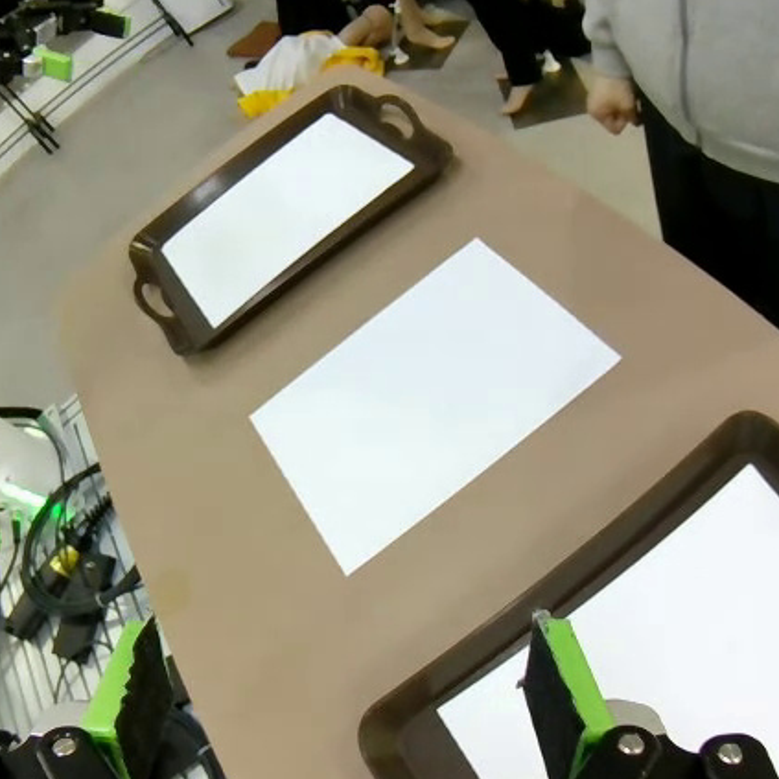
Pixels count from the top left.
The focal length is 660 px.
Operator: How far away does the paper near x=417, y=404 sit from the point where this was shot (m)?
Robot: It's 0.592 metres away.
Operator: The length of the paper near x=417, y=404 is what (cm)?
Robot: 29.2 centimetres, roughly.
